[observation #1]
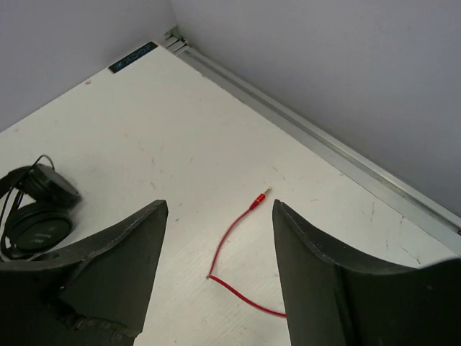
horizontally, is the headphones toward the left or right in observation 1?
left

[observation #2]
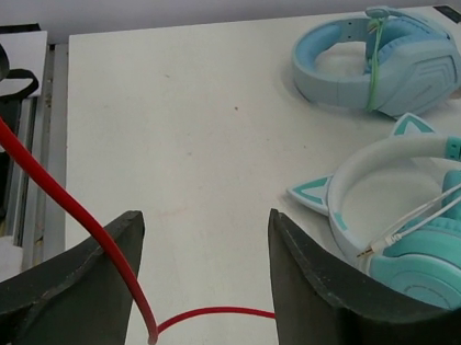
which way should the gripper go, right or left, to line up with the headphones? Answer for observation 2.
right

